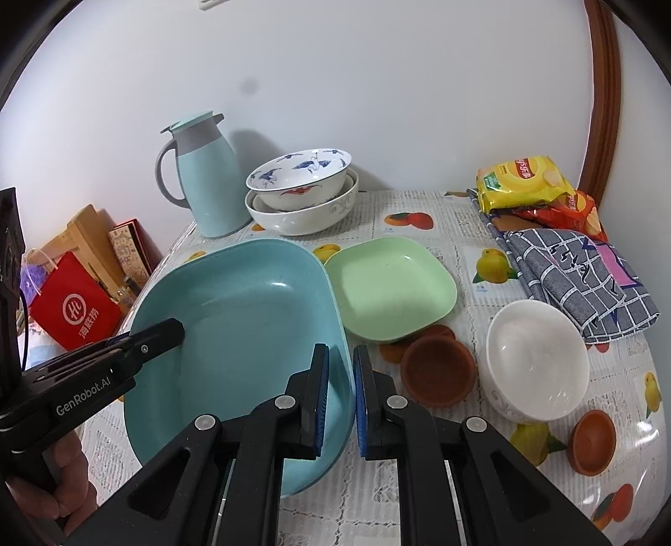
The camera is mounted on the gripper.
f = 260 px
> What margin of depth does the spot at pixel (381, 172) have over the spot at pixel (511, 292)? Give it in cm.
Roughly 19.9 cm.
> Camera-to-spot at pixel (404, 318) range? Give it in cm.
Roughly 28.5 cm.
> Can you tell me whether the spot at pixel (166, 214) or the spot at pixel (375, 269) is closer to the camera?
The spot at pixel (375, 269).
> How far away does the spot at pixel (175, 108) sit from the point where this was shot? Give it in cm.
Roughly 38.0 cm.
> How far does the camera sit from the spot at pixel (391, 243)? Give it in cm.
Roughly 34.2 cm.
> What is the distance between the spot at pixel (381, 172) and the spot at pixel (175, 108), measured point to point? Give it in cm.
Roughly 48.8 cm.
